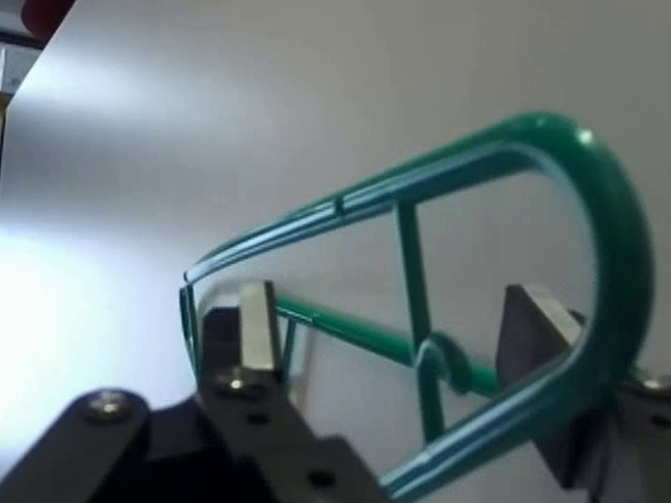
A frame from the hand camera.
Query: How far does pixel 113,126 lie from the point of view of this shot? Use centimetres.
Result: The camera is 73.0 cm from pixel 113,126.
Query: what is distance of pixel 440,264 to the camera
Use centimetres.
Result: I'd say 30.6 cm.
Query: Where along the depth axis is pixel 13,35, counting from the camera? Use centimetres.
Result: Pixel 13,35 sits about 330.9 cm away.
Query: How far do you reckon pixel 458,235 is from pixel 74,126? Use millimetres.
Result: approx 677 mm
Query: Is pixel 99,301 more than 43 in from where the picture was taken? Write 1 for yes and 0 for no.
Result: 0
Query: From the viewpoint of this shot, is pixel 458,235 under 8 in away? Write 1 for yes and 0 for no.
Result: 0
